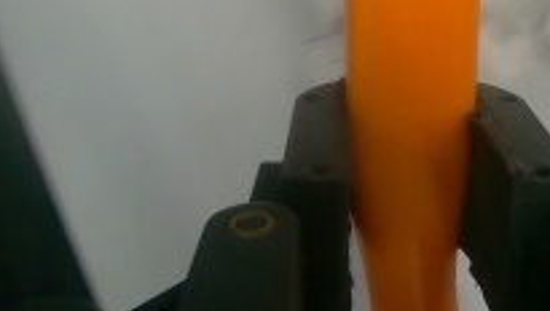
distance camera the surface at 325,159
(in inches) 3.2
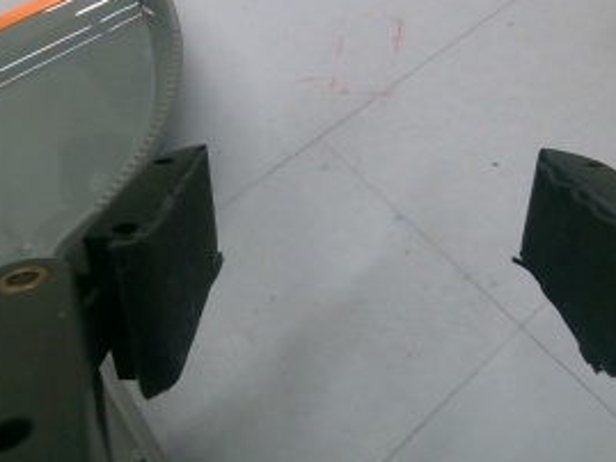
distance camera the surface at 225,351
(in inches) 5.6
